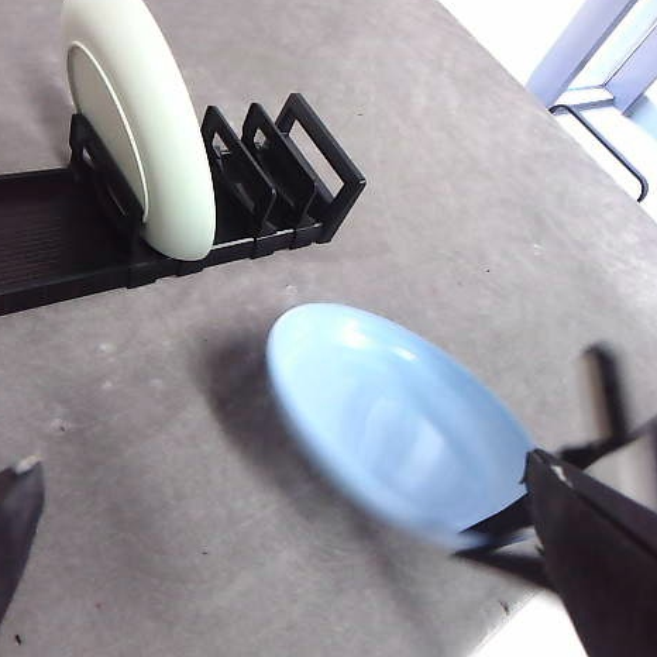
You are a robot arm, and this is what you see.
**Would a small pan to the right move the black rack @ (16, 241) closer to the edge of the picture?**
yes

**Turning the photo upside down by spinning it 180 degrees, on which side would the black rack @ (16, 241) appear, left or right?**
right

